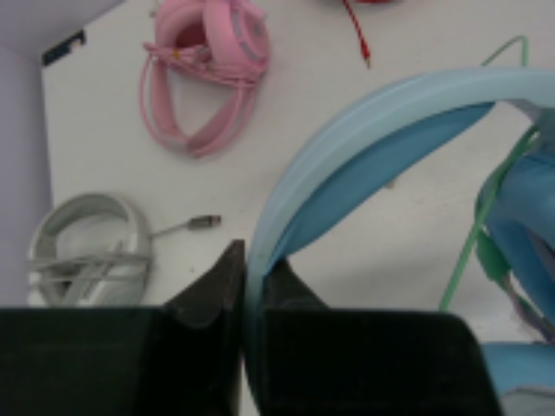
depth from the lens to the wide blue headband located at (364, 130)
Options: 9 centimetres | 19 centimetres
9 centimetres
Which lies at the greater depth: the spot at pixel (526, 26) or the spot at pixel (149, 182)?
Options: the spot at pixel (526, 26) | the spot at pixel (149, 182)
the spot at pixel (149, 182)
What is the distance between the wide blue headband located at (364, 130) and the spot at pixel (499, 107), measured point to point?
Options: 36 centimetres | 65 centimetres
36 centimetres
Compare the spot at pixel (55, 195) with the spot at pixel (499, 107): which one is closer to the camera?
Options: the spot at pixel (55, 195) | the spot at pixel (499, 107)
the spot at pixel (499, 107)
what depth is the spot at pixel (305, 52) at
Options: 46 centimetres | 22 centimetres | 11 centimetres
46 centimetres
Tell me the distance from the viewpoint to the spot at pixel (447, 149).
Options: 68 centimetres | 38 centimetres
38 centimetres
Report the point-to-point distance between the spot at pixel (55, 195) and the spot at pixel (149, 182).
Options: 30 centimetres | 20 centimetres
20 centimetres
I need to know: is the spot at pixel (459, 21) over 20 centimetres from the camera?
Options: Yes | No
Yes
